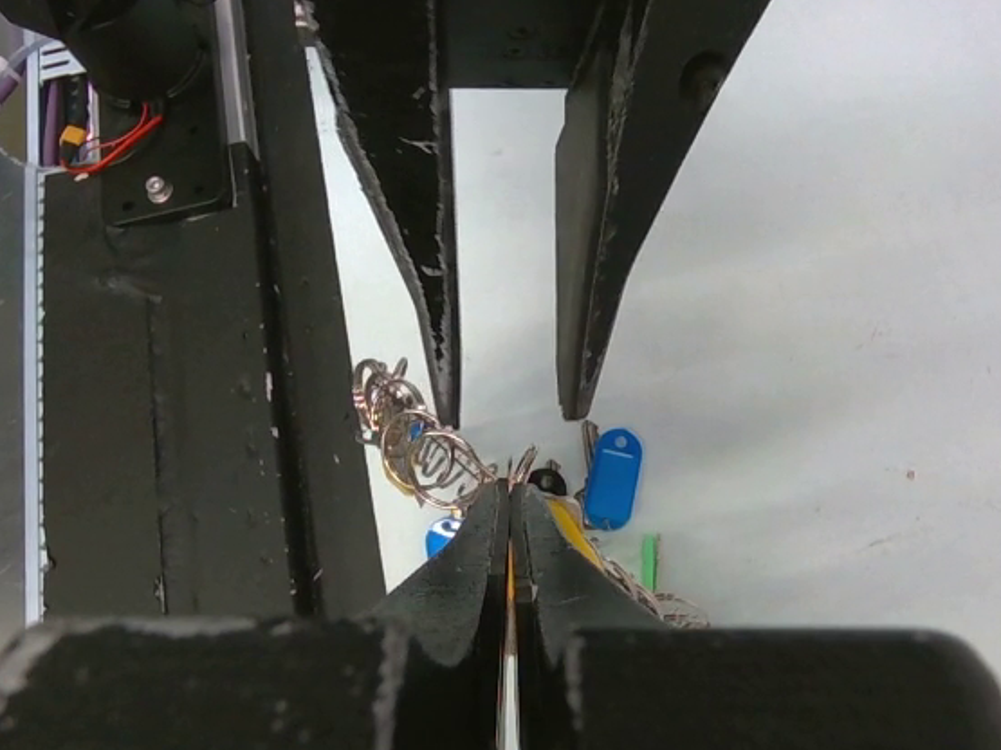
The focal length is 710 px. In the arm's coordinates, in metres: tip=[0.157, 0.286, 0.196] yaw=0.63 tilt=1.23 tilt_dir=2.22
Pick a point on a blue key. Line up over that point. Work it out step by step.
Blue key: pixel (614, 475)
Going straight down, the gripper lands at: (538, 588)
Gap right in the image ≈ 0.037 m
Gap up in the image ≈ 0.050 m
Image right, in the arm's axes = (cos(yaw), sin(yaw)) = (cos(0.63), sin(0.63)) = (0.808, 0.589)
Image up, in the arm's axes = (-sin(yaw), cos(yaw)) = (-0.589, 0.808)
Move = gap right · image right + gap up · image up = 0.037 · (0.808, 0.589) + 0.050 · (-0.589, 0.808) = (0.000, 0.062) m
Target = tip + move = (0.157, 0.286) + (0.000, 0.062) = (0.157, 0.348) m
Distance to move = √(0.000² + 0.062²) = 0.062 m
Lined up already (within 0.02 m)? 0.062 ≥ 0.02, so no
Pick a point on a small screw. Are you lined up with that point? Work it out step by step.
Small screw: pixel (157, 188)
Going straight down, the gripper lands at: (538, 588)
Gap right in the image ≈ -0.207 m
Gap up in the image ≈ 0.214 m
Image right, in the arm's axes = (cos(yaw), sin(yaw)) = (cos(0.63), sin(0.63)) = (0.808, 0.589)
Image up, in the arm's axes = (-sin(yaw), cos(yaw)) = (-0.589, 0.808)
Move = gap right · image right + gap up · image up = -0.207 · (0.808, 0.589) + 0.214 · (-0.589, 0.808) = (-0.293, 0.051) m
Target = tip + move = (0.157, 0.286) + (-0.293, 0.051) = (-0.136, 0.337) m
Distance to move = √((-0.293)² + 0.051²) = 0.297 m
Lined up (within 0.02 m)? 0.297 ≥ 0.02, so no
